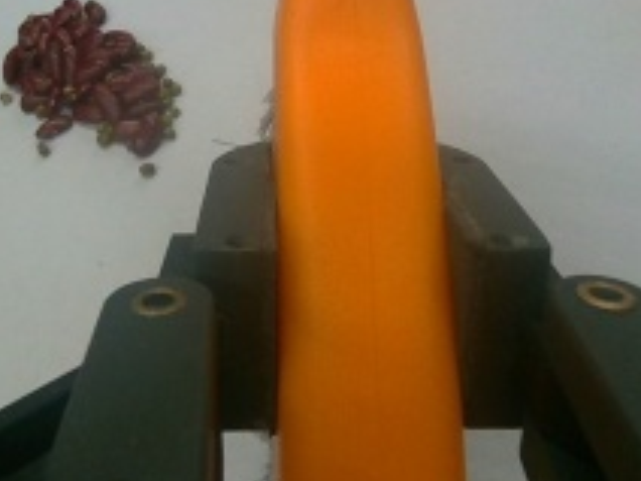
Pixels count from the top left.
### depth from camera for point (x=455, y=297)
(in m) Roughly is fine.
0.08 m

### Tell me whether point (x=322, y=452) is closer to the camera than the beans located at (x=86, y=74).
yes

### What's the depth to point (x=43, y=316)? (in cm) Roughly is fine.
20 cm

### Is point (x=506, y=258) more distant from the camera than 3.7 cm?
yes

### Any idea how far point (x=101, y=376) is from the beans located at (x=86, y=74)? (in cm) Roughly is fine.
23 cm

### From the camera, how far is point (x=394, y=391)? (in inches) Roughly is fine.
3 in

